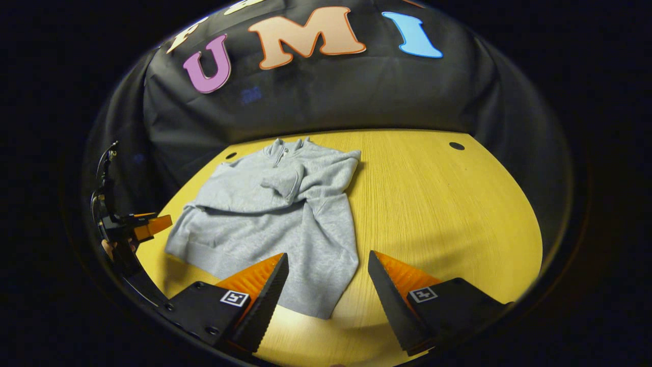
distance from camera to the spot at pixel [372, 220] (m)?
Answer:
Roughly 0.263 meters.
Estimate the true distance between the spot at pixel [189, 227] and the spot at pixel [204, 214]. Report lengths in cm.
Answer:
5.8 centimeters
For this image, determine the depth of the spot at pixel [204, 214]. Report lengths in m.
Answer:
Roughly 0.321 meters.
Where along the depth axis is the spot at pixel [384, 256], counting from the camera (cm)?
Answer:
Estimated at 12.6 centimeters.
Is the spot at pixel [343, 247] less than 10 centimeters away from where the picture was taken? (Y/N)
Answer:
N.
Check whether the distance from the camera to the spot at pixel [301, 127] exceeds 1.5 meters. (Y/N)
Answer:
N.
